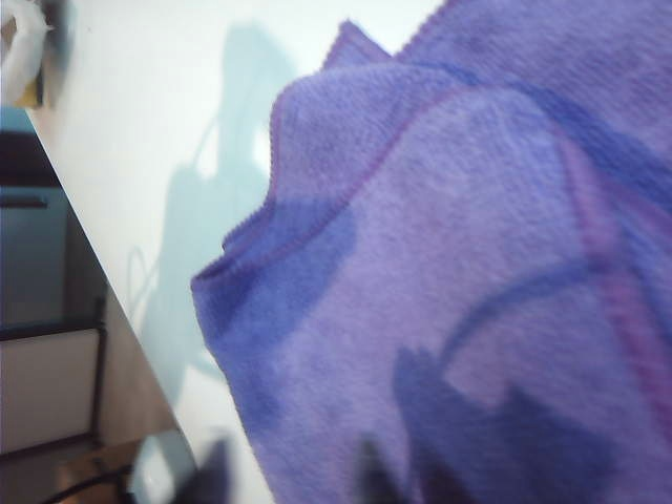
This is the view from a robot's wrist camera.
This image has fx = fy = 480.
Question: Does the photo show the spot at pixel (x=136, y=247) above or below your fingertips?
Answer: above

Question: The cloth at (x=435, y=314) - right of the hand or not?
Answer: yep

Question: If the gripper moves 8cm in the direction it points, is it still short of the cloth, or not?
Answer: nope

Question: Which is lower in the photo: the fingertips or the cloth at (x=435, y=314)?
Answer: the fingertips

